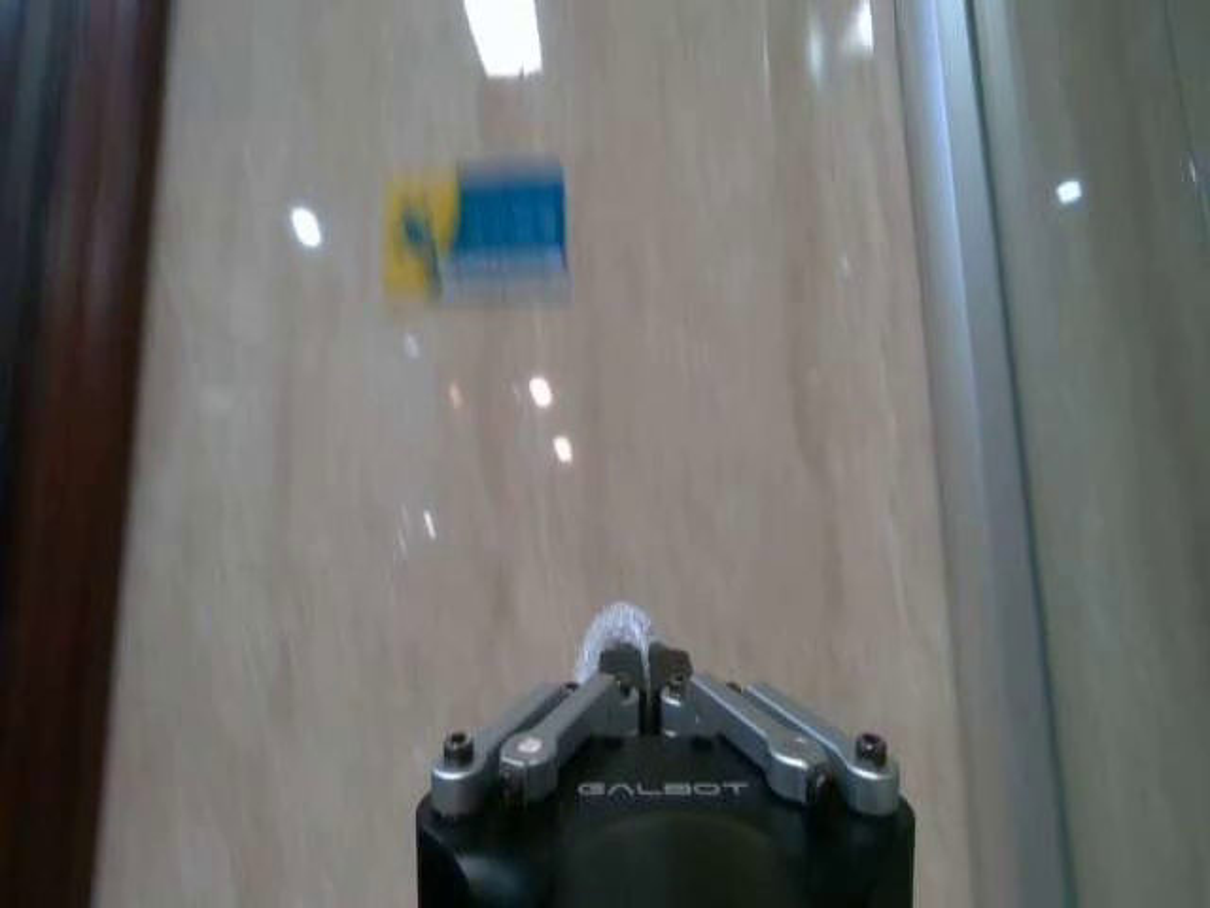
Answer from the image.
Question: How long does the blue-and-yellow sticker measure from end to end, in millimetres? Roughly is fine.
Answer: 114

